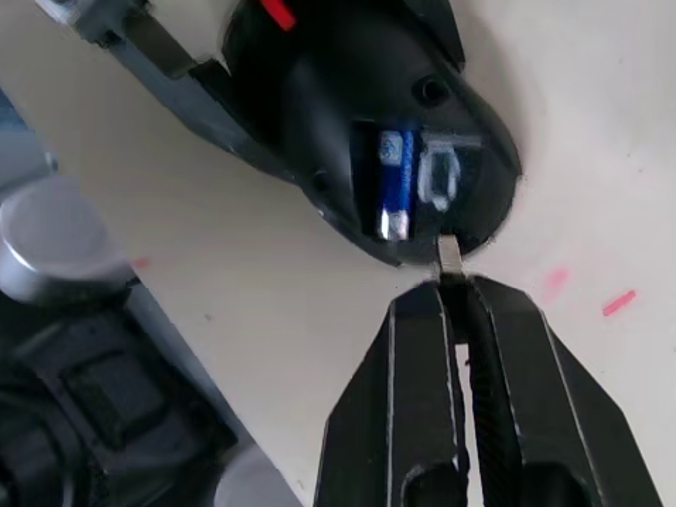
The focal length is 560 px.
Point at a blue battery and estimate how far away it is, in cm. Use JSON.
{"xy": [395, 144], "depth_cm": 15.6}
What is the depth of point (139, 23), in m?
0.153
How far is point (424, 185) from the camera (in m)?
0.162
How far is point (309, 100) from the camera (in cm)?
16.0
